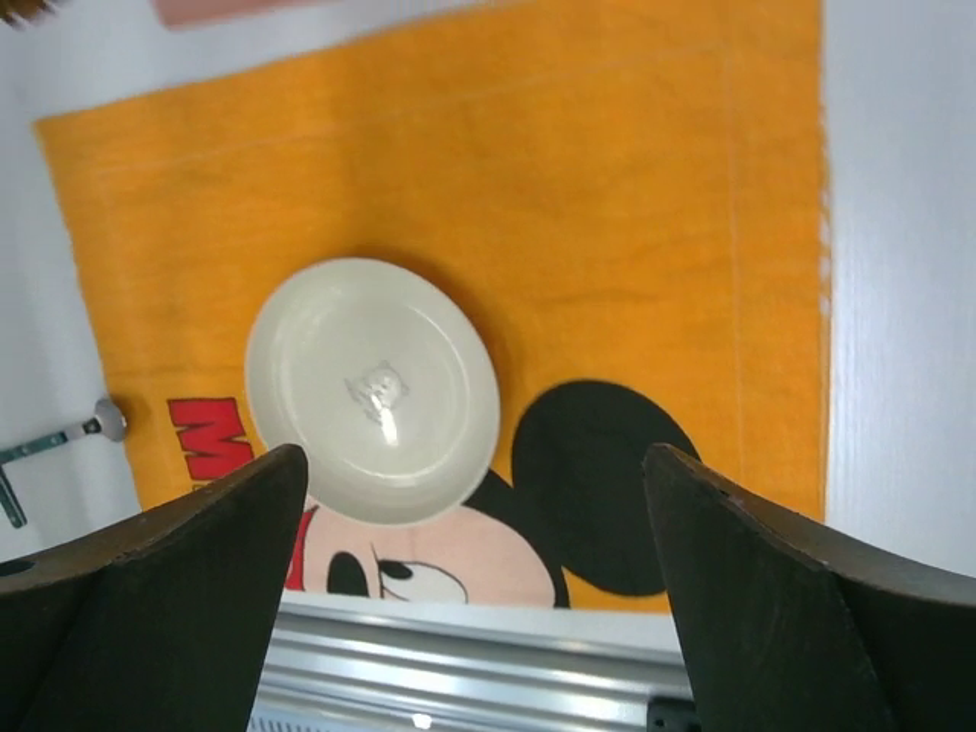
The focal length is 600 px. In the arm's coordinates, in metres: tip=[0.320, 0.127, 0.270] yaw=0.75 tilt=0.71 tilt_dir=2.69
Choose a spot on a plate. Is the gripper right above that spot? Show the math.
Plate: pixel (371, 374)
Going straight down, the gripper lands at: (594, 320)
Gap right in the picture ≈ -0.162 m
Gap up in the picture ≈ -0.047 m
Picture right, in the arm's axes = (cos(yaw), sin(yaw)) = (cos(0.75), sin(0.75)) = (0.732, 0.682)
Picture up, in the arm's axes = (-sin(yaw), cos(yaw)) = (-0.682, 0.732)
Move = gap right × picture right + gap up × picture up = -0.162 × (0.732, 0.682) + (-0.047) × (-0.682, 0.732) = (-0.087, -0.145) m
Goal = tip + move = (0.320, 0.127) + (-0.087, -0.145) = (0.233, -0.018) m
Length of the move = √((-0.087)² + (-0.145)²) = 0.169 m
Lined up (within 0.02 m)? 0.169 ≥ 0.02, so no
